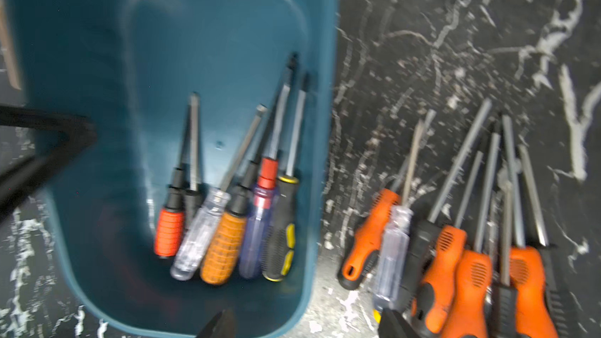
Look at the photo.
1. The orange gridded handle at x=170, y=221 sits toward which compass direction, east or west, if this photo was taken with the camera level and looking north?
West
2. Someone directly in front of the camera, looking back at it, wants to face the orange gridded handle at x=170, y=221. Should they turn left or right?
Right
